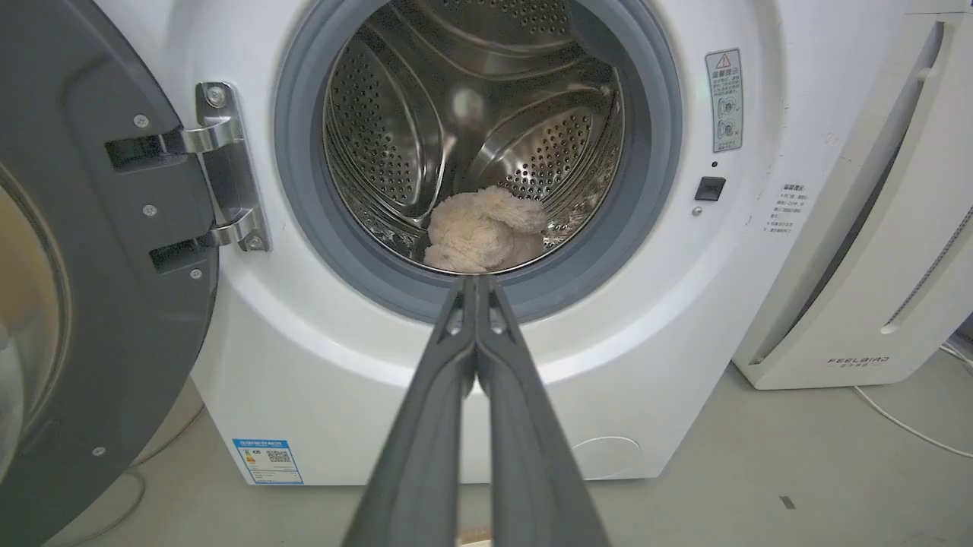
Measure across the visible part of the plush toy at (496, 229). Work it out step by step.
True size ≈ 15.4 cm
Edges: (427, 229), (543, 229)
Size in pixels = 543 - 427 = 116 px
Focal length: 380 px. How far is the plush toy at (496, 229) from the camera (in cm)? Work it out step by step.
Distance from the camera = focal length * true size / size in pixels = 380 * 15.4 / 116 = 50.4 cm
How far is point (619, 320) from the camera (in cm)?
41.7
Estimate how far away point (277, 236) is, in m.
0.342
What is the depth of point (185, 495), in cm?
52.6
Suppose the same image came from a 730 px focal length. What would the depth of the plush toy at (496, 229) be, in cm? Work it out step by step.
Distance from the camera = focal length * true size / size in pixels = 730 * 15.4 / 116 = 96.9 cm
